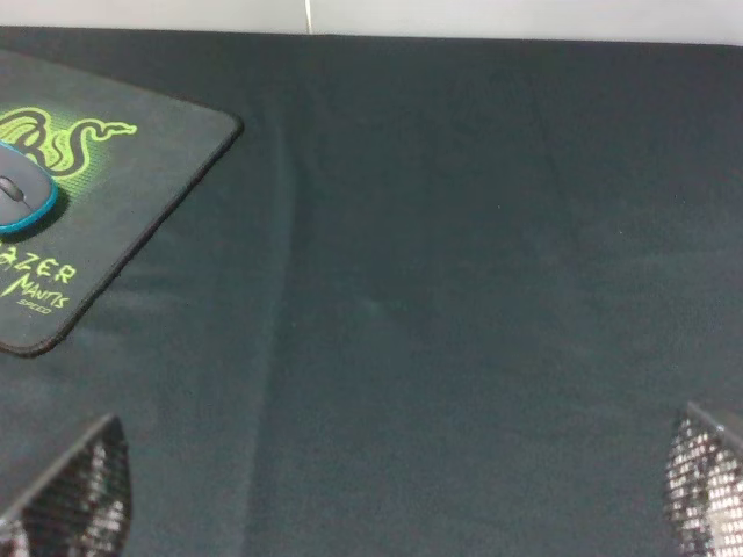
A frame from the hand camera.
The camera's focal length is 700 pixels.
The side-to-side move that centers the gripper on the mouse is 9 in to the left.
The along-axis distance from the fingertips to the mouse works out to 14 in.
